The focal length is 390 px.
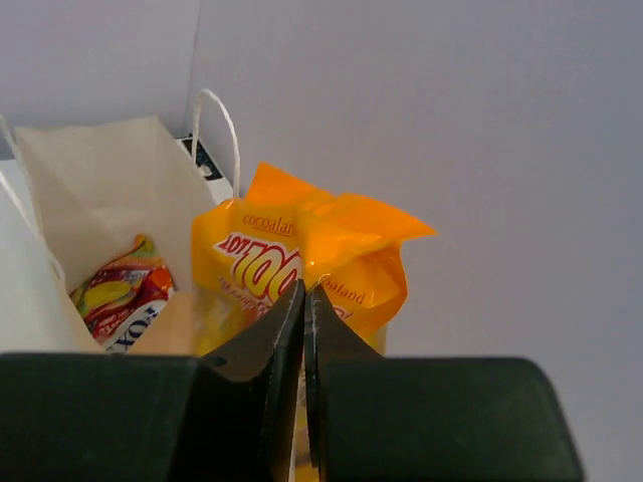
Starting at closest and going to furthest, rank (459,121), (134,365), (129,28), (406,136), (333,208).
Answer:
(134,365) → (333,208) → (459,121) → (406,136) → (129,28)

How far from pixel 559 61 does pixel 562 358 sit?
0.813 feet

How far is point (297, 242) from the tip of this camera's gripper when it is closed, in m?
0.03

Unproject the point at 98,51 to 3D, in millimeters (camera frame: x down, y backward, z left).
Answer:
(-291, -580, 332)

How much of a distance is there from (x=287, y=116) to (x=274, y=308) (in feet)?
1.57

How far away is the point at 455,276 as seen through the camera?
0.41m

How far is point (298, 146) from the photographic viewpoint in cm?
54.6

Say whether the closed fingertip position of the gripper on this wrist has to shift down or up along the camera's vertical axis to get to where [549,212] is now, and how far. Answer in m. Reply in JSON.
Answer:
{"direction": "up", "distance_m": 0.045}

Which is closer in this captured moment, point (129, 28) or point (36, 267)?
point (36, 267)

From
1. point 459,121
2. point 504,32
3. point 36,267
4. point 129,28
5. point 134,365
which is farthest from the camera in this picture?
point 129,28

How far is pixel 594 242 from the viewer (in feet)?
1.00

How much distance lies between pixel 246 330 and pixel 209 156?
0.71m

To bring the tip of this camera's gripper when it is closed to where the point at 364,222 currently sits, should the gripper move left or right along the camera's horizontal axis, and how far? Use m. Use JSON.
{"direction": "right", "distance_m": 0.025}

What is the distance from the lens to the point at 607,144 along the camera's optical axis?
0.927ft

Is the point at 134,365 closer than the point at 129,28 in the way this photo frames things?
Yes

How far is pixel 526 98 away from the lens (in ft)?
1.03

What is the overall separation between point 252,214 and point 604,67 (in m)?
0.27

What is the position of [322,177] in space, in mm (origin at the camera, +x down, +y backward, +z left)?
(-93, -527, 0)

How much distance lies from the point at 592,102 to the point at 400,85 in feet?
0.57

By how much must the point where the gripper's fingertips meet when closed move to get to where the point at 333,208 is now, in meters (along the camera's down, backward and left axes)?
(-0.034, -0.031, -0.011)

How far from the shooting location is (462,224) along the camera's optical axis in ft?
1.27

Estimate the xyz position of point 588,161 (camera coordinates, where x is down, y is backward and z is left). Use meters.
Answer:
(-0.065, -0.294, -0.201)

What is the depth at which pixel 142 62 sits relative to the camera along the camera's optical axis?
2.070ft

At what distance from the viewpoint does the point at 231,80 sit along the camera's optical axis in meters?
0.62

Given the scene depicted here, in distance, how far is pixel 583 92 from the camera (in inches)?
11.27

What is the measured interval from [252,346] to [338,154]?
434mm

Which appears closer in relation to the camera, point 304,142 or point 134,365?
point 134,365
